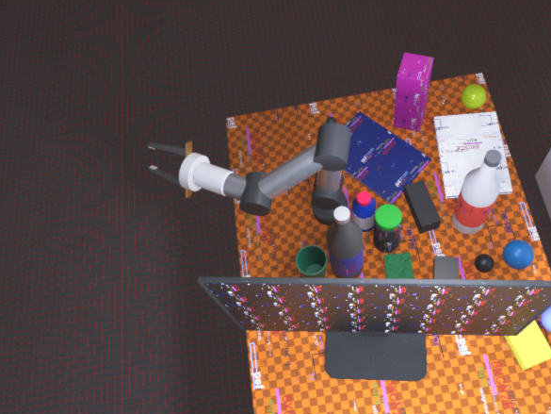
The camera is separated from the cup at pixel (x=312, y=261) by one hundred thirty-one centimetres.
The camera is separated from the ball at pixel (x=518, y=255) by one hundred twenty centimetres.
The camera is separated from the box at pixel (x=412, y=91) by one hundred twenty-nine centimetres.
The camera is separated from the book at pixel (x=468, y=148) by one hundred thirty-eight centimetres.
The camera is separated from the spot at pixel (x=385, y=251) by one hundred twenty-nine centimetres.
